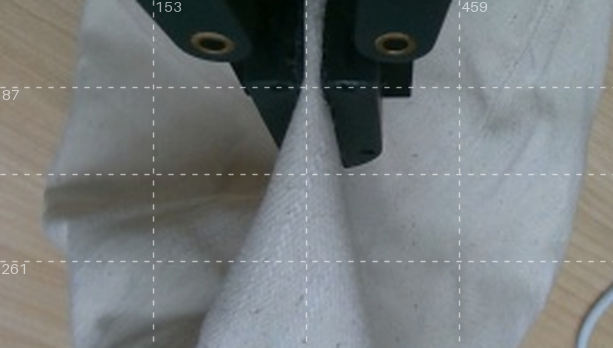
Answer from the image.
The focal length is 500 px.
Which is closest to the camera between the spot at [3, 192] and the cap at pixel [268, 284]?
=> The cap at pixel [268, 284].
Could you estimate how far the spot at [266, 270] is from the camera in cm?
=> About 9.3cm.
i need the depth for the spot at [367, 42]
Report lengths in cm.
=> About 7.0cm.
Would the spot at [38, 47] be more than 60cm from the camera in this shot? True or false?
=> False.
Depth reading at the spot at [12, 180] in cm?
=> About 27.3cm.
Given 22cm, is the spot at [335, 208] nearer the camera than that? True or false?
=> True.
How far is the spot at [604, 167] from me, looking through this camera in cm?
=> About 22.6cm.
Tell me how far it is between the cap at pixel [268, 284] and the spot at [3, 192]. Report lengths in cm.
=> About 23.5cm.
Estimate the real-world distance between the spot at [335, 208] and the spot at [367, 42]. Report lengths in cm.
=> About 3.2cm.
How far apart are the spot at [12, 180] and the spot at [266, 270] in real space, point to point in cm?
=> About 22.8cm.
